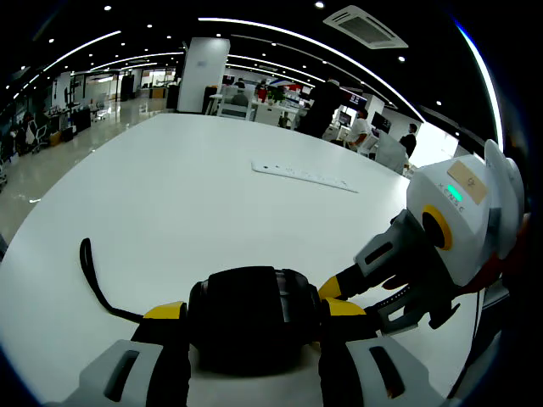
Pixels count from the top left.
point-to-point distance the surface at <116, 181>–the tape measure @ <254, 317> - 0.31 m.
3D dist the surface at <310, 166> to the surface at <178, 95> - 5.29 m.
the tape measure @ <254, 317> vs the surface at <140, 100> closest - The tape measure @ <254, 317>.
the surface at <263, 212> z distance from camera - 0.26 m.
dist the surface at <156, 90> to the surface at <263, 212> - 6.36 m.
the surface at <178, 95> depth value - 3.88 m.
